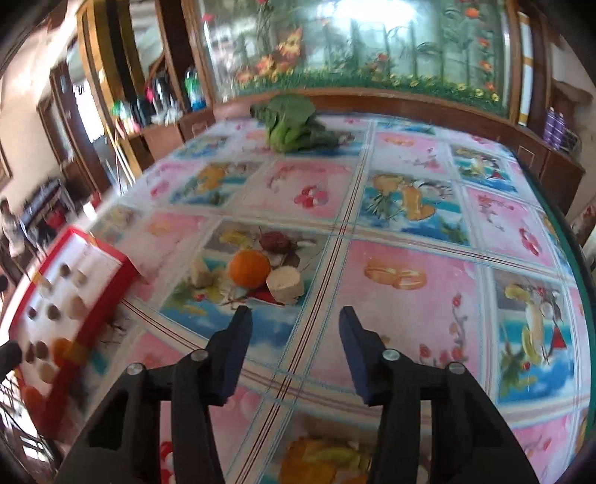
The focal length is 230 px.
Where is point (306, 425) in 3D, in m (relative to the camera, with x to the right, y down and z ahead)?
(0.007, 0.105, 0.110)

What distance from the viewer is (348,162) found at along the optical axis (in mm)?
312

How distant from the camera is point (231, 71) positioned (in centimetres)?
103.1

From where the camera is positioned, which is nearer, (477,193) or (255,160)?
(477,193)

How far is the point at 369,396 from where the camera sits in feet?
0.206

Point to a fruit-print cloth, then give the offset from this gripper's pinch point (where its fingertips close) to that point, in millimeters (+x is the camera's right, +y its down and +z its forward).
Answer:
[410,268], offset (95, -22, 47)

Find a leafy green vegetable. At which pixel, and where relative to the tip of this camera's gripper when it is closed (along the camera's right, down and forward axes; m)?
(291, 127), offset (-0.008, -0.233, 0.196)

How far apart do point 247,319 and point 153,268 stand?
0.173 m

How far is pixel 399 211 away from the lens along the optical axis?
0.225 metres

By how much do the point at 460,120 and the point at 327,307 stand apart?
4.020 feet

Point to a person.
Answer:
(11, 231)

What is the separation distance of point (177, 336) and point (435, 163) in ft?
1.310

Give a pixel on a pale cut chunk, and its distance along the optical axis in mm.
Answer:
[285,285], 164 mm

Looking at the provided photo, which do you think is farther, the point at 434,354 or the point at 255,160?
the point at 255,160

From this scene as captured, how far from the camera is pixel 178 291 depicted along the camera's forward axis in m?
0.193

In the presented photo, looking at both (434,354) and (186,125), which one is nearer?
(434,354)

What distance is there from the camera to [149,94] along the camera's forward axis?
3.980 feet

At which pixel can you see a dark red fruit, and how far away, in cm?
(275, 241), 19.9 cm

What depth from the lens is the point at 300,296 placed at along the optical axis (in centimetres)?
17.5

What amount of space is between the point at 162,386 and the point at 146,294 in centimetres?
17.0

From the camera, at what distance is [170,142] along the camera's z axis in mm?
1256

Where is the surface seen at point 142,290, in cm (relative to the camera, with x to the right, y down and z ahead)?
(-16.0, 4.0, 19.9)
